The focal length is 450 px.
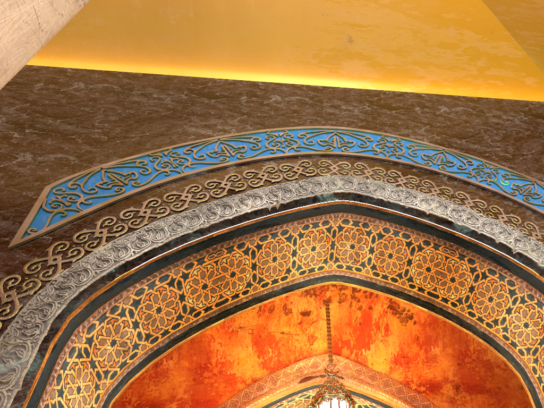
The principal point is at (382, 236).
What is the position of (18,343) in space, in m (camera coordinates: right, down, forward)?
(-2.03, 0.60, 2.55)

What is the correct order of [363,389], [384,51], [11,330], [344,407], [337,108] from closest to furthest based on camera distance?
[11,330], [344,407], [337,108], [384,51], [363,389]

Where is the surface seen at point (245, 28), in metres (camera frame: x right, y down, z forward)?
(-1.64, -2.43, 5.31)

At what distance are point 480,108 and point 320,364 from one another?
399 cm

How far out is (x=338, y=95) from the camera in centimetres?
551

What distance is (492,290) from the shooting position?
412cm

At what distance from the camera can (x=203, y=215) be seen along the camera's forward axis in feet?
11.5

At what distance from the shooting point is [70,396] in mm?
2942

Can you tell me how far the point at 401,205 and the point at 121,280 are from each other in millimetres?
2274

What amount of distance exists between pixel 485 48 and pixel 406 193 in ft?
9.66

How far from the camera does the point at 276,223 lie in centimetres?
388

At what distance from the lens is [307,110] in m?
5.12

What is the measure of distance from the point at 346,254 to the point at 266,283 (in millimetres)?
808

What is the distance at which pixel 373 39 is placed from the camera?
5.62 meters

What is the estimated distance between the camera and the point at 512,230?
12.8 feet

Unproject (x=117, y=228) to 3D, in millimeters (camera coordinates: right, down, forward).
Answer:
(-1995, -58, 3417)

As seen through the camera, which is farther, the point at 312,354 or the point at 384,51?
the point at 312,354

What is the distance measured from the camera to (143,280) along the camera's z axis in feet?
10.8

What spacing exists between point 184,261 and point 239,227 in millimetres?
484

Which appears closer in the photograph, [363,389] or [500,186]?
[500,186]

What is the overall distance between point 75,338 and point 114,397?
0.90 meters

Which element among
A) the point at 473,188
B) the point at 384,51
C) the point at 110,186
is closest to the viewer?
the point at 110,186

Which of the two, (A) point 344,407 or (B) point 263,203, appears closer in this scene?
(B) point 263,203
